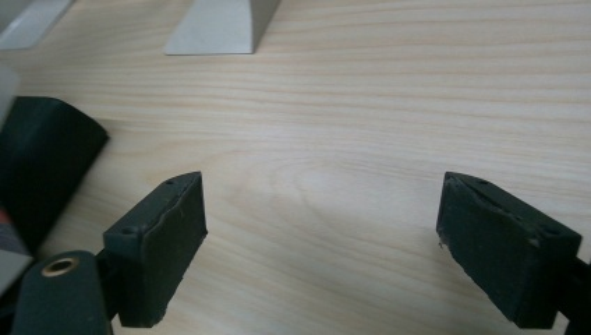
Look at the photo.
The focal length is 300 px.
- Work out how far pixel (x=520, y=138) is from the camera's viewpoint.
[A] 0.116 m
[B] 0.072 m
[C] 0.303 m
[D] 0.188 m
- A
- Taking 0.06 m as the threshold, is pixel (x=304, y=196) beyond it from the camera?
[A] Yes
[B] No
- A
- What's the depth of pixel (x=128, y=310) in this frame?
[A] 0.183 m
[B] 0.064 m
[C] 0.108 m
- B
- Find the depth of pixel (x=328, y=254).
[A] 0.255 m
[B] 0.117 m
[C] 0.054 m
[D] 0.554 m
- B
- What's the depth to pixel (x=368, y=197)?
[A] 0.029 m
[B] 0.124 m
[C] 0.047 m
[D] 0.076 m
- B
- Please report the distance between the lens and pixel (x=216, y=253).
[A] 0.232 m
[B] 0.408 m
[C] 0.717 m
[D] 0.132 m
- D
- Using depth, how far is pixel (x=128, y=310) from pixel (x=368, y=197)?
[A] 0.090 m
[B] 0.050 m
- A
